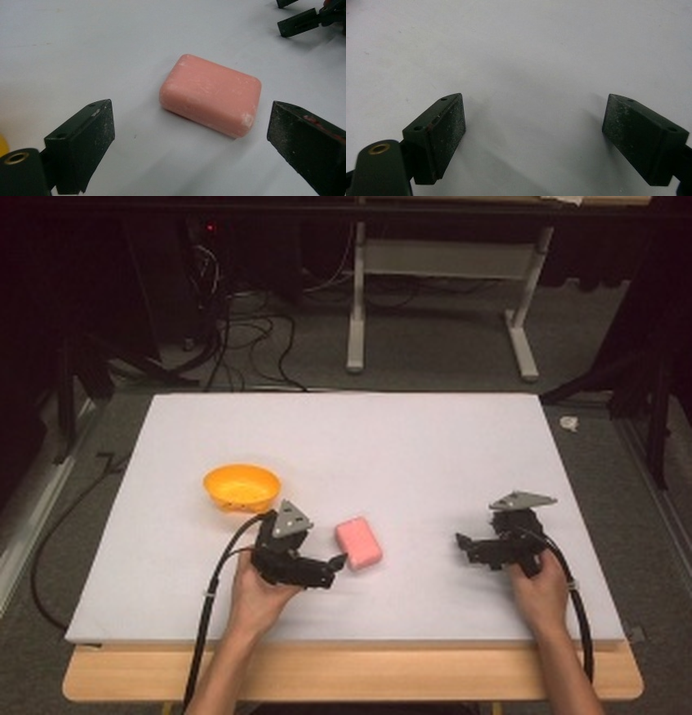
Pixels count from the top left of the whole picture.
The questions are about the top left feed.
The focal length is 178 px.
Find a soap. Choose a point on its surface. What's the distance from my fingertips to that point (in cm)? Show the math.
Where the fingertips would meet: at (188, 109), depth ≈ 11.4 cm
Soap: at (210, 95), depth ≈ 13.8 cm
Forward = object depth − fingertip depth = 13.8 − 11.4 = 2.4 cm
Right of the fingertips ≈ 2.0 cm
Down from the fingertips ≈ -1.0 cm
Total distance = √(forward² + right² + down²) = √(2.4² + 2.0² + (-1.0)²) = 3.3 cm
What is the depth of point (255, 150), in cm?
14.5
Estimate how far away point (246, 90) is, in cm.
14.3
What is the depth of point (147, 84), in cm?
17.6
